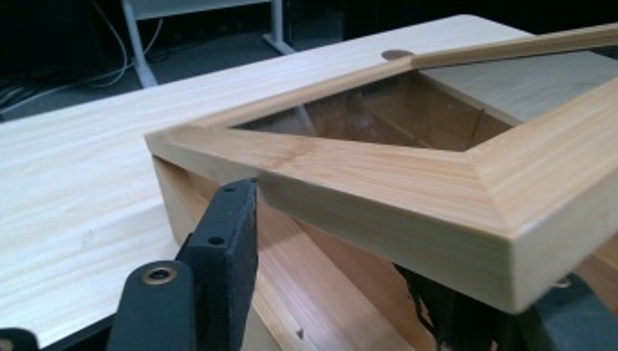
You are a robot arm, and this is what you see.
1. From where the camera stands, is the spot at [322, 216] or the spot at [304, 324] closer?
the spot at [322, 216]
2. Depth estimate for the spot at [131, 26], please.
183.5 cm
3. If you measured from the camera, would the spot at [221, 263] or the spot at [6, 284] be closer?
the spot at [221, 263]
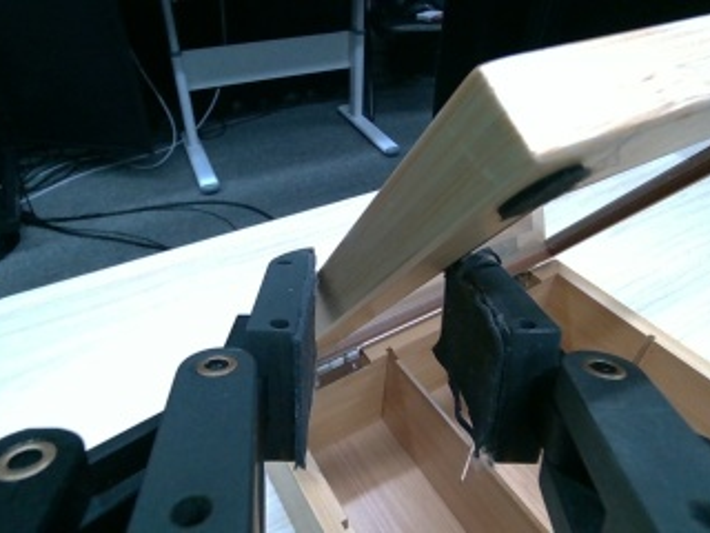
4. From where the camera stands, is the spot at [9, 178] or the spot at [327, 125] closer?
the spot at [9, 178]
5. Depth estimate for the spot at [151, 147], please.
189.9 cm
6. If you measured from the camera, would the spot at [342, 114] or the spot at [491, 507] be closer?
the spot at [491, 507]
